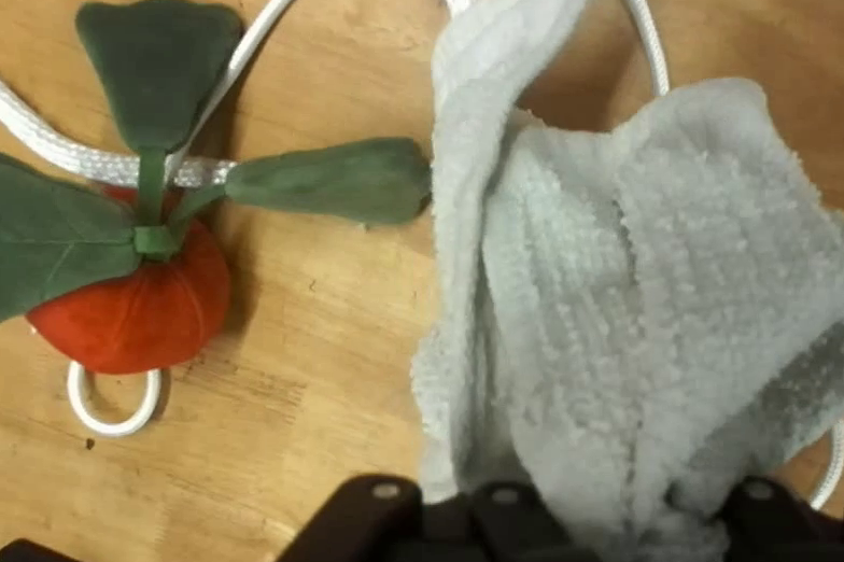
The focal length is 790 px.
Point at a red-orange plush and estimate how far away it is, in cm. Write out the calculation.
Position in the image: (130, 325)
Endpoints: (69, 357), (227, 270)
Apparent span = sqrt((227 - 69)**2 + (357 - 270)**2) = 180 px
Real span ~ 7.4 cm
Distance = focal length * real span / apparent span = 790 * 7.4 / 180 = 32.5 cm
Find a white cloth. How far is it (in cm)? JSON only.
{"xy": [676, 322], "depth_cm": 12.7}
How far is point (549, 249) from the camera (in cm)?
14.0
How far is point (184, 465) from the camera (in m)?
0.405
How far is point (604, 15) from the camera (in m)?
0.318
